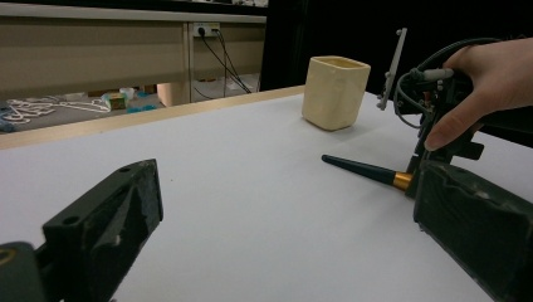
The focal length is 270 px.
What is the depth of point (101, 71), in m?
0.913
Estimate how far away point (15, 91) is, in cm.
79.3
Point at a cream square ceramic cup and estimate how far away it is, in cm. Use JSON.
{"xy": [337, 74], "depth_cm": 43.0}
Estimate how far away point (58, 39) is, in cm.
81.4
